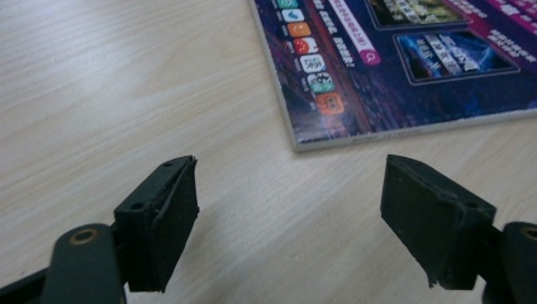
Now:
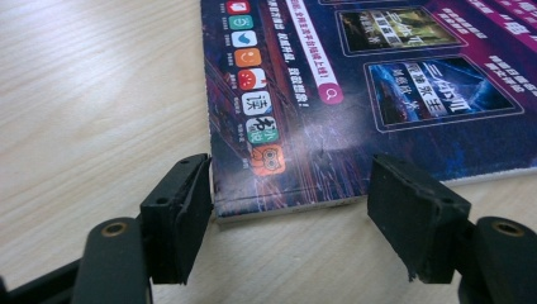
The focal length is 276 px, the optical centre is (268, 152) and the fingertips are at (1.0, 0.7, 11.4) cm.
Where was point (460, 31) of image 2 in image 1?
[465, 11]
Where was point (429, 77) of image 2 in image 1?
[445, 46]
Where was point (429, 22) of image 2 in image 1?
[441, 4]
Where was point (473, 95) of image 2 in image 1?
[480, 58]
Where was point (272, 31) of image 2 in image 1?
[315, 9]
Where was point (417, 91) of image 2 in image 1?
[437, 56]
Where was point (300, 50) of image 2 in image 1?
[340, 24]
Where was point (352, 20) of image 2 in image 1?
[378, 2]
